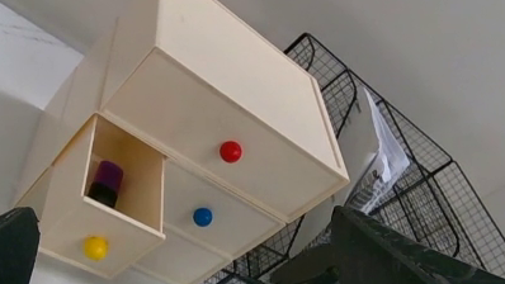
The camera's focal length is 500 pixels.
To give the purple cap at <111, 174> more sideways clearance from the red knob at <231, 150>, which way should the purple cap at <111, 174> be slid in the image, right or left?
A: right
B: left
B
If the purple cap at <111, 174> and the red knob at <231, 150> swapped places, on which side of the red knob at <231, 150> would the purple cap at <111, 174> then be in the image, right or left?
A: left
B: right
B
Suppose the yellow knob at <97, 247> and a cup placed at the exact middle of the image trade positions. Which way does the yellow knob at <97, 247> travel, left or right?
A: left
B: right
B
